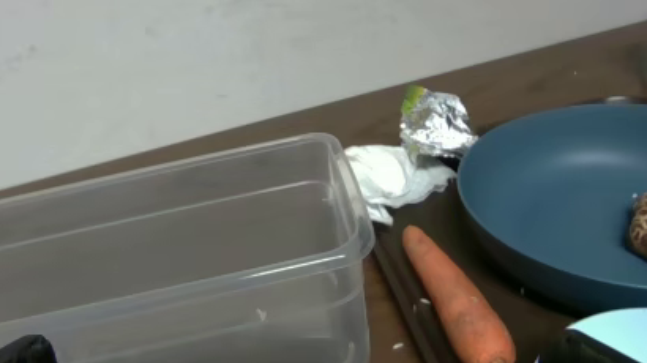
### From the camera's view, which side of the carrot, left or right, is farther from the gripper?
right

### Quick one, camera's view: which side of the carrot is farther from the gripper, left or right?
right

